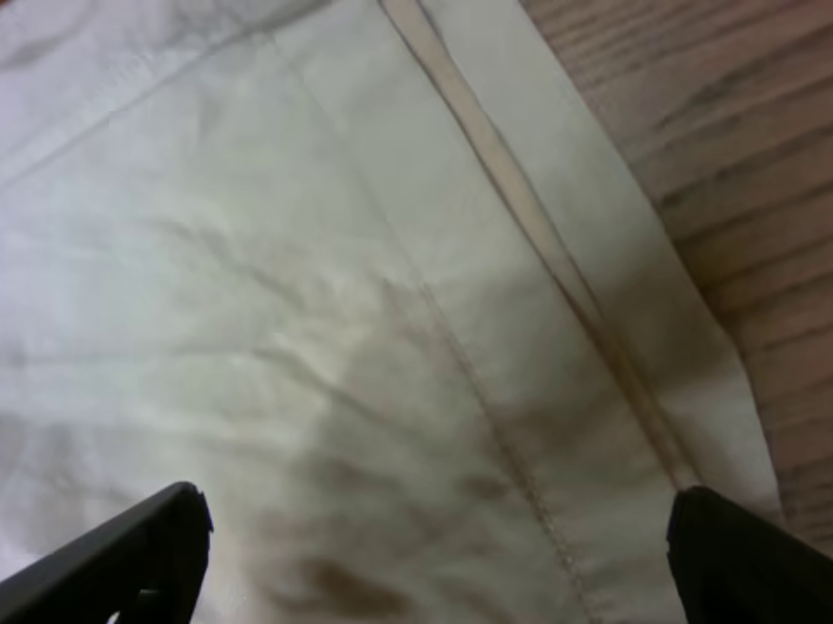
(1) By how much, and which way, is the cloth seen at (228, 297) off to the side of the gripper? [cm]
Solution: 6.2 left
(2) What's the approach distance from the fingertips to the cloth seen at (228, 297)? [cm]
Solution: 8.0
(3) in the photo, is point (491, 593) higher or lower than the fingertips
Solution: lower
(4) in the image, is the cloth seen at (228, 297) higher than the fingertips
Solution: yes
